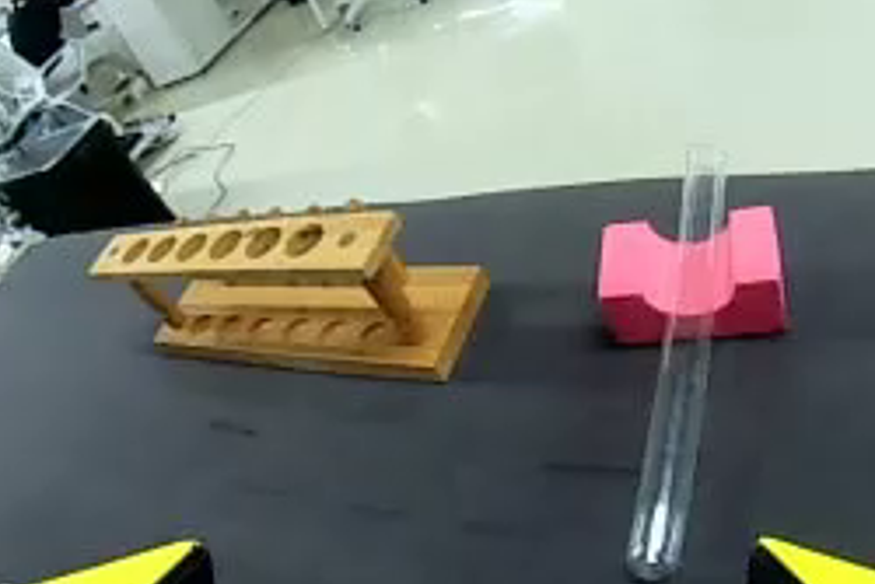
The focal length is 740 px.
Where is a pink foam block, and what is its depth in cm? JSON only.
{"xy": [642, 267], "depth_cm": 32.1}
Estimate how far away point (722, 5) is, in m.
2.181
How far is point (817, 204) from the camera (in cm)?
35.6
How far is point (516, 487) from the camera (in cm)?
31.0
